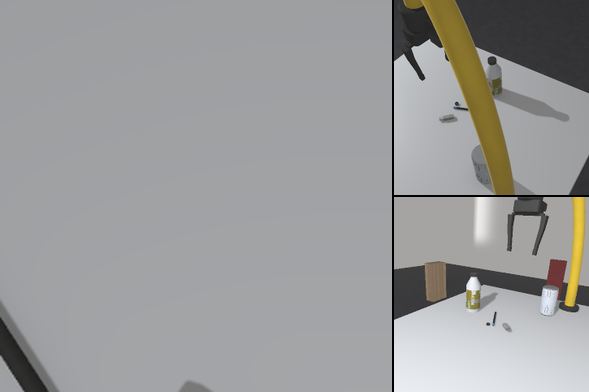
(1) Depth reading at the pen at <30, 380>? (in centimeters) Tell me briefly.
Solution: The pen at <30, 380> appears at a camera distance of 39.8cm.
(2) depth from camera for point <297, 271>
(in centimeters) Tell me briefly.
Solution: The distance between the lens and point <297, 271> is 39.9cm.
(3) Give me the range from the camera to point <274, 362>. (in centimeters) Tell me briefly.
Solution: Point <274, 362> appears at a camera distance of 40.0cm.
(4) how far away is point <79, 208> from the camera in this shot
(in centimeters) Use a full sentence.
Solution: Relative to the camera, point <79, 208> sits at a depth of 40.4cm.
(5) Point <140, 0> — depth? (in centimeters) Tell me briefly.
Solution: The camera depth at point <140, 0> is 40.1cm.
(6) Say the depth of point <103, 189>. (in centimeters) Tell me briefly.
Solution: Point <103, 189> appears at a camera distance of 40.3cm.
(7) Estimate how far point <103, 189> lies from the pen at <30, 380> in the physical scene. (in centimeters) Use a full sentence.
Solution: The straight-line distance between the pen at <30, 380> and point <103, 189> is 7.9cm.
